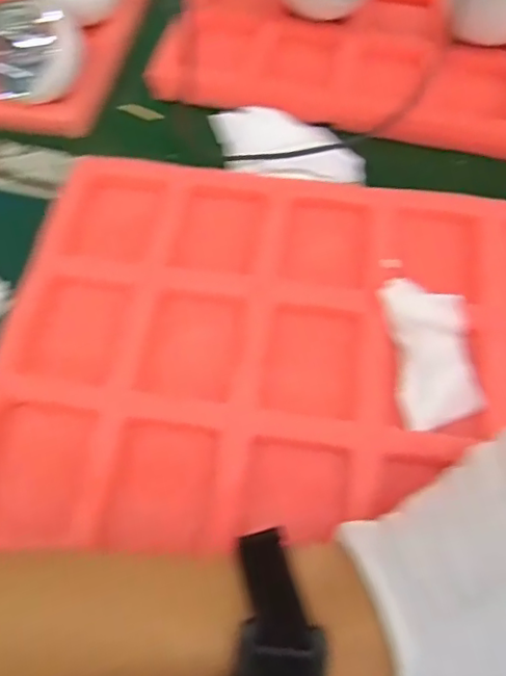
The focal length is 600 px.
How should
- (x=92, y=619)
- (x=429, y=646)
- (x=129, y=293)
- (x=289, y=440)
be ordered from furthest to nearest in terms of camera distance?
1. (x=129, y=293)
2. (x=289, y=440)
3. (x=92, y=619)
4. (x=429, y=646)

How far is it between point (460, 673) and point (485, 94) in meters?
0.370

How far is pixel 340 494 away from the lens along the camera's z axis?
12.70 inches

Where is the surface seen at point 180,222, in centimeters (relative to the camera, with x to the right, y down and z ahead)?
(-4.7, -7.6, 38.5)

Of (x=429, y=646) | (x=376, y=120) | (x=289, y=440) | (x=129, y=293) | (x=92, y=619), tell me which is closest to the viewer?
(x=429, y=646)

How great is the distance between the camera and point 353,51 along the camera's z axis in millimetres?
450

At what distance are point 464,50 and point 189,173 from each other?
24.3 centimetres

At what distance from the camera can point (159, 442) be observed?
33.8cm

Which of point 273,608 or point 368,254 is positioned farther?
point 368,254

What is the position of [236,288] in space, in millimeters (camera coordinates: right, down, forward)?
(-10, -31, 366)

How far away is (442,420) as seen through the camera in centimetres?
34.3

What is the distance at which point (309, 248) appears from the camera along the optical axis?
37.7cm

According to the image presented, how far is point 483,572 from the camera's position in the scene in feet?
0.801

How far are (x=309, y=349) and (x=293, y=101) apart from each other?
8.34 inches

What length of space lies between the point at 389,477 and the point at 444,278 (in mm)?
123

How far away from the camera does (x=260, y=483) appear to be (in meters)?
0.328

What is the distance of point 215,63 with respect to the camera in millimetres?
459

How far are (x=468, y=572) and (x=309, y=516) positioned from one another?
0.301 feet

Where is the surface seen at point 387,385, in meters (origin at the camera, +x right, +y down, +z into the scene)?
(0.075, 0.025, 0.344)

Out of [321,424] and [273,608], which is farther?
[321,424]

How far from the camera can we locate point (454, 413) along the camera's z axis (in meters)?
0.343

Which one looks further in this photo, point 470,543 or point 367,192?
point 367,192

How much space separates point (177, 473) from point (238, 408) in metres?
0.046
